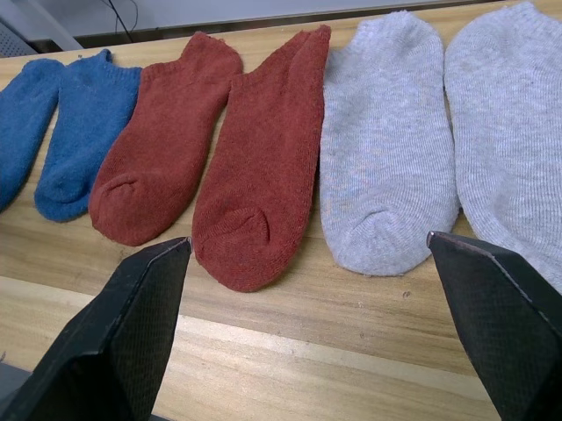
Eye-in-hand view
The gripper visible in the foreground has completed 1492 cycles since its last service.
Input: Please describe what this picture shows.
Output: The picture shows blue, red and light grey socks laid out in a row on a wooden surface, with two black gripper fingers in the foreground.
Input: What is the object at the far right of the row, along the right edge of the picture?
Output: It is a light grey sock.
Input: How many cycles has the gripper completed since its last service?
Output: The gripper has completed 1492 cycles since its last service.
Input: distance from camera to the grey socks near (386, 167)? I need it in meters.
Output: I'd estimate 0.198 metres.
